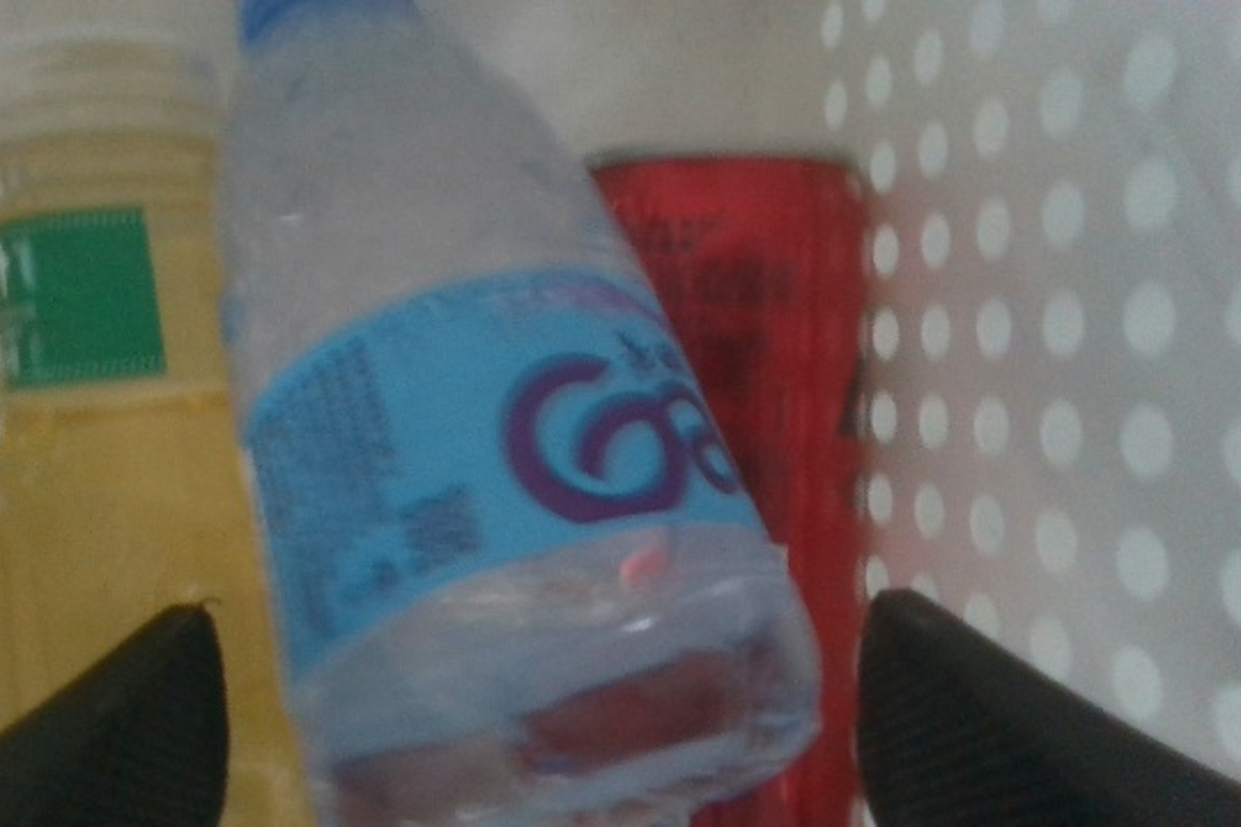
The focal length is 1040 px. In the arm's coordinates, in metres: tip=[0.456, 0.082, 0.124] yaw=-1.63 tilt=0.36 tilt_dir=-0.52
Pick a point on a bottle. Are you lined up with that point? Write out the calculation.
Bottle: at (548, 651)
Going straight down, the gripper lands at: (542, 684)
Error right in the picture ≈ 0.001 m
Error up in the picture ≈ 0.005 m
Picture right, in the arm's axes = (cos(yaw), sin(yaw)) = (cos(-1.63), sin(-1.63)) = (-0.059, -0.998)
Picture up, in the arm's axes = (-sin(yaw), cos(yaw)) = (0.998, -0.059)
Move = error right × picture right + error up × picture up = 0.001 × (-0.059, -0.998) + 0.005 × (0.998, -0.059) = (0.005, -0.001) m
New position = tip + move = (0.456, 0.082) + (0.005, -0.001) = (0.461, 0.081) m
Length of the move = √(0.005² + (-0.001)²) = 0.005 m
Lined up (within 0.02 m)? 0.005 < 0.02, so yes
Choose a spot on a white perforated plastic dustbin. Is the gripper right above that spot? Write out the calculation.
White perforated plastic dustbin: at (1035, 116)
Going straight down, the gripper lands at: (542, 684)
Error right in the picture ≈ 0.091 m
Error up in the picture ≈ 0.075 m
Picture right, in the arm's axes = (cos(yaw), sin(yaw)) = (cos(-1.63), sin(-1.63)) = (-0.059, -0.998)
Picture up, in the arm's axes = (-sin(yaw), cos(yaw)) = (0.998, -0.059)
Move = error right × picture right + error up × picture up = 0.091 × (-0.059, -0.998) + 0.075 × (0.998, -0.059) = (0.069, -0.095) m
New position = tip + move = (0.456, 0.082) + (0.069, -0.095) = (0.525, -0.013) m
Length of the move = √(0.069² + (-0.095)²) = 0.117 m
Lined up (within 0.02 m)? 0.117 ≥ 0.02, so no
